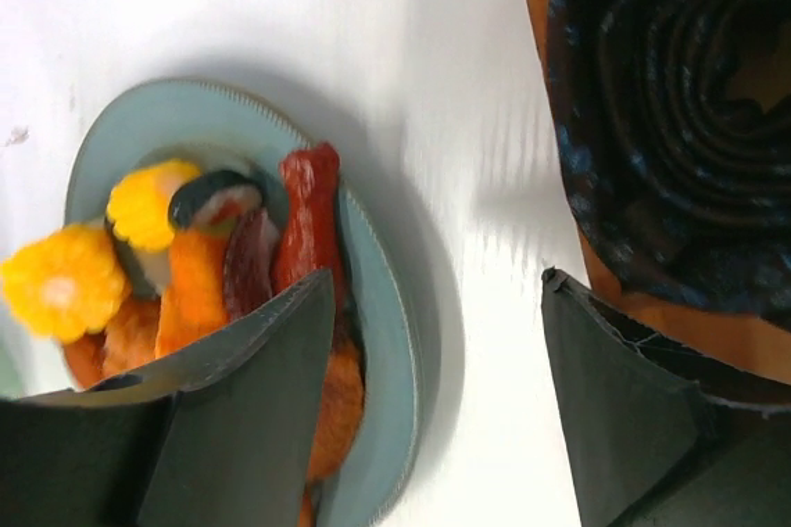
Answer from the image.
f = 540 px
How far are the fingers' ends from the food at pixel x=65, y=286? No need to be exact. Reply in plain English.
roughly 7 inches
